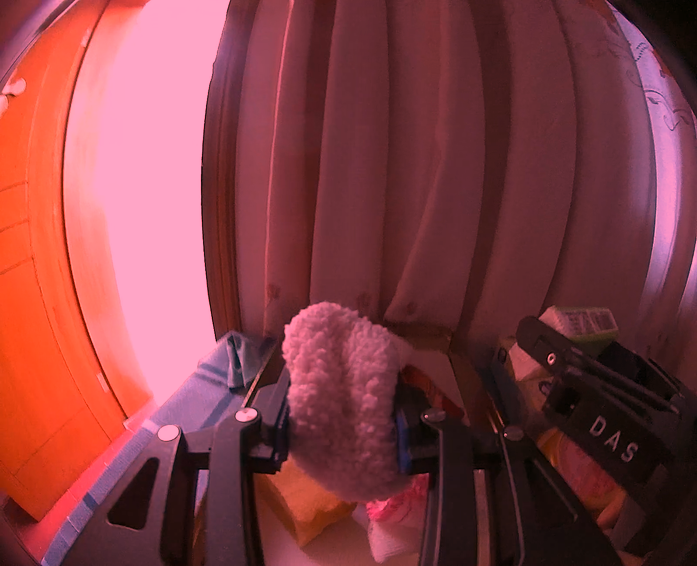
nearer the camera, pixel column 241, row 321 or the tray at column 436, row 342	The tray at column 436, row 342
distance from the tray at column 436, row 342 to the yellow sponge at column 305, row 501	236 millimetres
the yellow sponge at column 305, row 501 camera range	109 millimetres
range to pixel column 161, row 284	537 millimetres
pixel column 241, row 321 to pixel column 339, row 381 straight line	343 millimetres
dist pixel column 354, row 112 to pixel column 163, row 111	449 millimetres
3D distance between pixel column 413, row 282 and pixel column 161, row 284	575 millimetres
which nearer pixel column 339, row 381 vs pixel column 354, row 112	Pixel column 339, row 381
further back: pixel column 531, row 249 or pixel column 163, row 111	Pixel column 163, row 111
